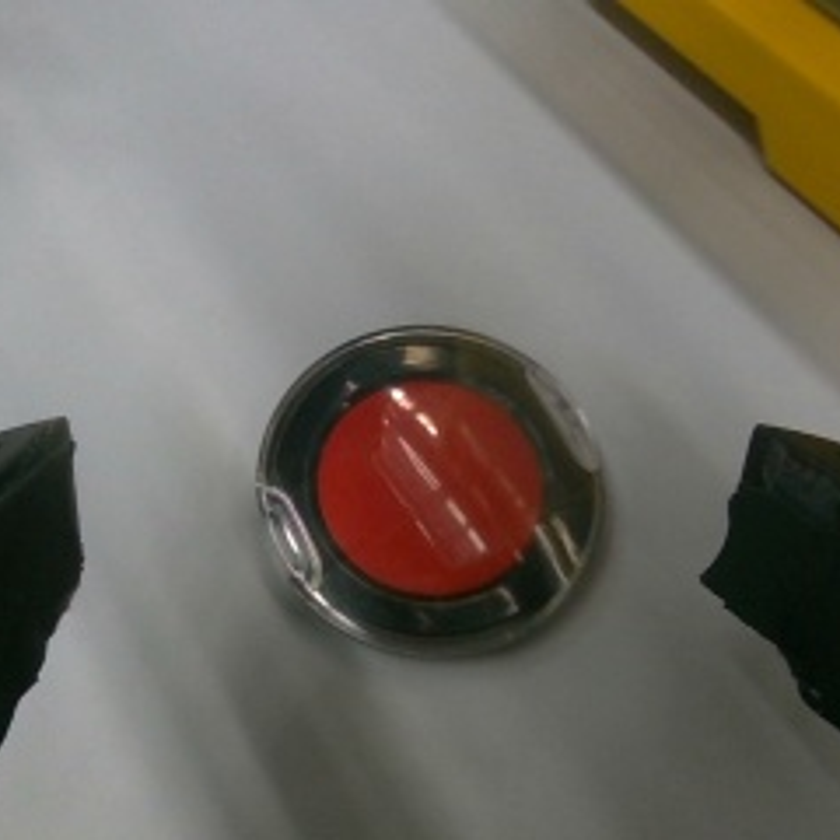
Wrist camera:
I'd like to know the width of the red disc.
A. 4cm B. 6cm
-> A
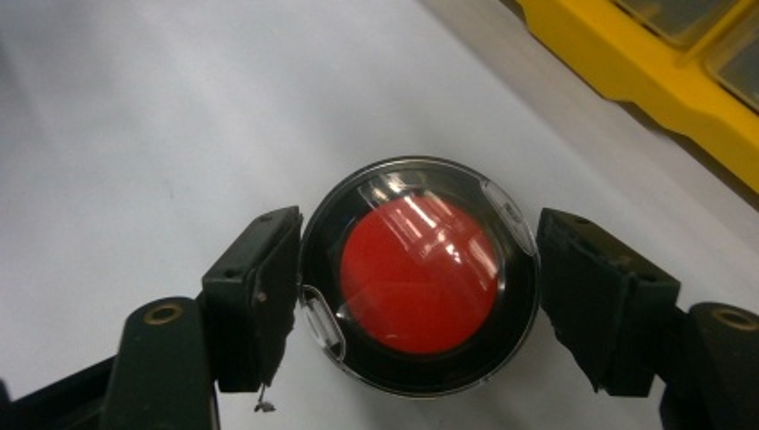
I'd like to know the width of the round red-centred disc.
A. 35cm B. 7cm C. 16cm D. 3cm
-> D
